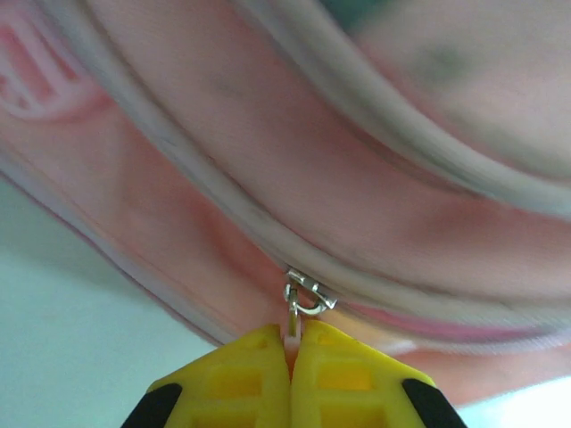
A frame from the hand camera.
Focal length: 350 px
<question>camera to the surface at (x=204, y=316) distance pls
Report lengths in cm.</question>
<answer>13.4 cm</answer>
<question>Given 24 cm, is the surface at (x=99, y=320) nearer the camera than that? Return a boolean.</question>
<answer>true</answer>
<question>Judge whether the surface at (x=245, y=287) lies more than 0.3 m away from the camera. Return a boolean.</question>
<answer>false</answer>
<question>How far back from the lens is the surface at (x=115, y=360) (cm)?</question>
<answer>14.4 cm</answer>
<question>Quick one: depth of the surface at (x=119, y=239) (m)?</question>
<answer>0.128 m</answer>
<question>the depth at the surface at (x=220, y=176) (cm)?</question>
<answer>10.5 cm</answer>
